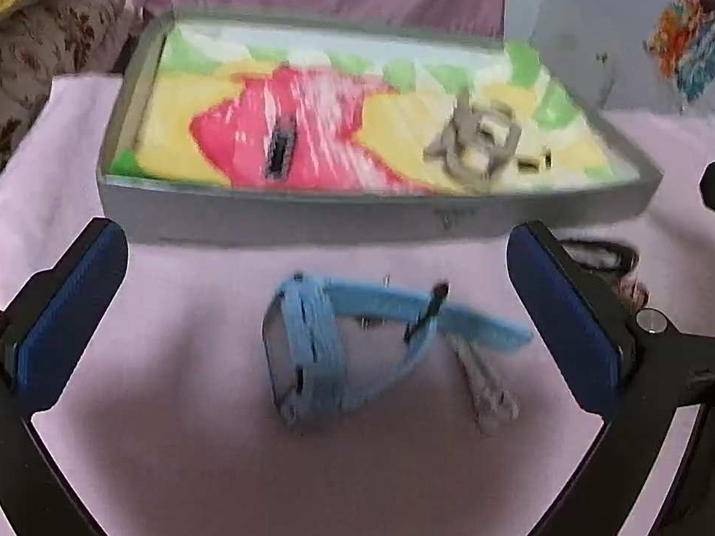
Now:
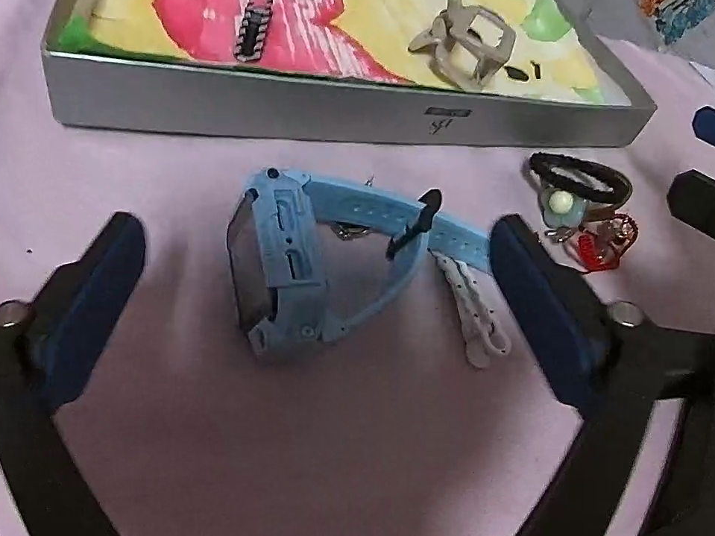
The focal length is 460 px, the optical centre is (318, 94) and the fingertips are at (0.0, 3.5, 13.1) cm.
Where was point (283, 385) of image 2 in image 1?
[312, 451]
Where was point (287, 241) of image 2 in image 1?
[310, 330]
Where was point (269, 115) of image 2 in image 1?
[296, 227]
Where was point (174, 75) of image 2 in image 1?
[212, 195]
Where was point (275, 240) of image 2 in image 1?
[300, 330]
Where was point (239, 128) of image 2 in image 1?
[270, 240]
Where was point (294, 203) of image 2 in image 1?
[316, 301]
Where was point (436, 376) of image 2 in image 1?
[449, 440]
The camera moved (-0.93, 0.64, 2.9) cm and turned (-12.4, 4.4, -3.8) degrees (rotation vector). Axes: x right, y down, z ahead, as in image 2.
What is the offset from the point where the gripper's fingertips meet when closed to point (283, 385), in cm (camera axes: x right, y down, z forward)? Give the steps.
Same point in image 1: (312, 451)
Lens distortion: too large to triangulate
Depth by eye ≈ 11.7 cm
Right of the camera ≈ -1.0 cm
Down from the camera ≈ 8.7 cm
Offset = (right, down, depth) - fingertips = (-1.0, 8.7, 11.7) - (0.0, 3.5, 13.1) = (-1.0, 5.2, -1.4) cm
Between the fingers? no
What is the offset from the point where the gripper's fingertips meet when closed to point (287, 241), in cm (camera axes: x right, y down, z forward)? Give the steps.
Same point in image 1: (310, 330)
Lens distortion: too large to triangulate
Depth by eye ≈ 11.5 cm
Right of the camera = (x - centre x) * depth / focal length = (287 - 318) * 11.5 / 460 = -0.8 cm
Down from the camera = (y - centre y) * depth / focal length = (241 - 94) * 11.5 / 460 = 3.7 cm
Offset = (right, down, depth) - fingertips = (-0.8, 3.7, 11.5) - (0.0, 3.5, 13.1) = (-0.8, 0.2, -1.6) cm
Between the fingers? yes
